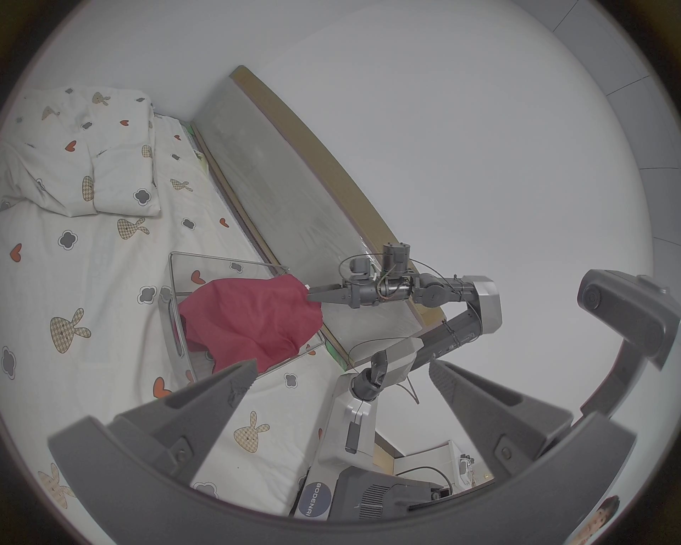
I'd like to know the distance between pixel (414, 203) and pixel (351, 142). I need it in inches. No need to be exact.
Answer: 14
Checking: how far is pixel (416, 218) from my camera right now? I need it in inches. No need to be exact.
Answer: 26
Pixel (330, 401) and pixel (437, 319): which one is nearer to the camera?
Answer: pixel (330, 401)
